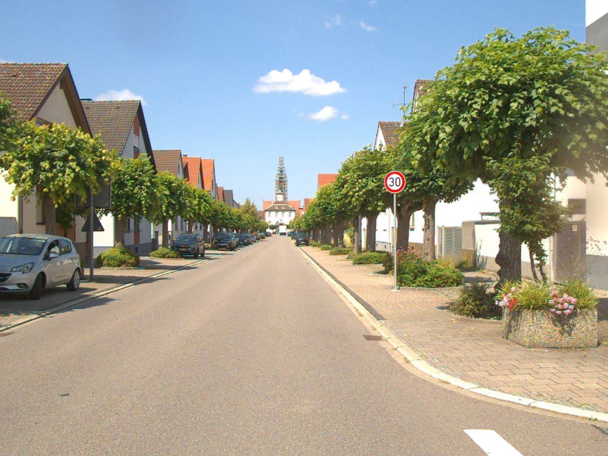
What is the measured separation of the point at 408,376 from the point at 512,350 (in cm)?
220

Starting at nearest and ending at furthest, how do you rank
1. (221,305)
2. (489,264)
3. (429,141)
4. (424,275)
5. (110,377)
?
(110,377) → (429,141) → (221,305) → (424,275) → (489,264)

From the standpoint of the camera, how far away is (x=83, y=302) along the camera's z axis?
16578 mm

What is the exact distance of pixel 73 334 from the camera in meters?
11.4

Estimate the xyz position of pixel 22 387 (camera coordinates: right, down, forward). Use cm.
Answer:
(-300, 162, 700)

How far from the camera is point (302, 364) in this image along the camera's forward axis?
826 centimetres

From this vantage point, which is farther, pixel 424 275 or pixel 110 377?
pixel 424 275

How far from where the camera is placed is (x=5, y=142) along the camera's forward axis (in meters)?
13.0

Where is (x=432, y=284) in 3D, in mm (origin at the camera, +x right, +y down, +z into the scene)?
(3639, 1526, 18478)

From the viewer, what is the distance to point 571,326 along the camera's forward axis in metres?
9.04

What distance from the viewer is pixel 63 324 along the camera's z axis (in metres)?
12.8

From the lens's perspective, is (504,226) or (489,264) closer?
(504,226)

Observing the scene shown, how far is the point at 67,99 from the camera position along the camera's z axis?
31644 mm

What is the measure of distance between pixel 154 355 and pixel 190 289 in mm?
11428

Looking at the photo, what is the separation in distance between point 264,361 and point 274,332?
2.56 m

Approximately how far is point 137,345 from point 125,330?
2.00 m

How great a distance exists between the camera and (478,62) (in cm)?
1057

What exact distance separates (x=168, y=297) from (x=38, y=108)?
13768mm

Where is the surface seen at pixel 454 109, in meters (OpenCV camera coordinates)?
(2.37, -1.77, 10.26)

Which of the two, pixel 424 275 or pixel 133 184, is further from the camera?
pixel 133 184

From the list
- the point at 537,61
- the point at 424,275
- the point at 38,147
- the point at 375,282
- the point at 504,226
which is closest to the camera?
the point at 504,226

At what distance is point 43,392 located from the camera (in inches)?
265

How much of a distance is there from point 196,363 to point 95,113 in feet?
134
